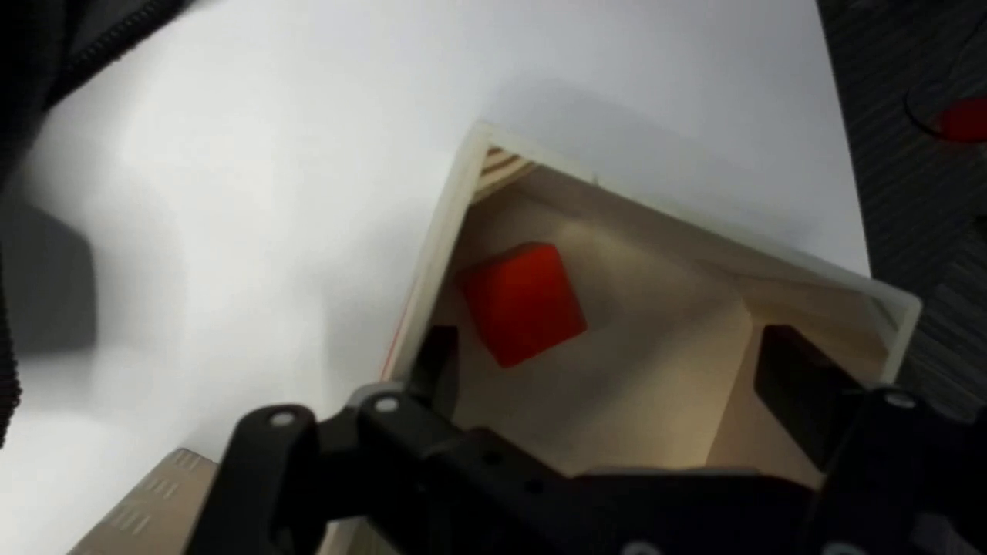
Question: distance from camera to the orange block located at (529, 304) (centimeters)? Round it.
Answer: 18 cm.

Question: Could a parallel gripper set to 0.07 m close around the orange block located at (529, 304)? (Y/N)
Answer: Y.

